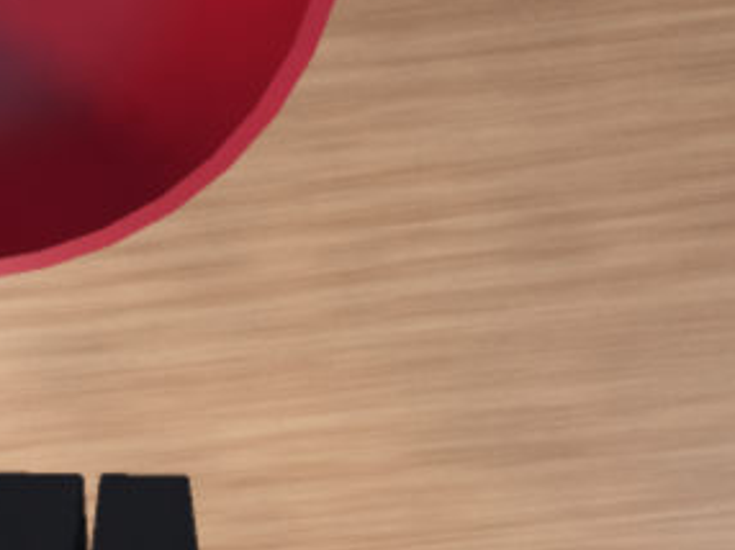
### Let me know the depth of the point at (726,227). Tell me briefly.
It's about 25.4 cm away.

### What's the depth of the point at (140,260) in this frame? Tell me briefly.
The camera is 24.8 cm from the point at (140,260).

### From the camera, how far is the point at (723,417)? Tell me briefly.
Roughly 28.1 cm.

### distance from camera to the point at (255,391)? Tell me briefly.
Around 26.9 cm.

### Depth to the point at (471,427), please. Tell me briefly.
I'd say 27.8 cm.

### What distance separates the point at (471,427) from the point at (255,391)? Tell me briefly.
They're about 4.2 cm apart.

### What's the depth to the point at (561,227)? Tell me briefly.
Approximately 25.1 cm.

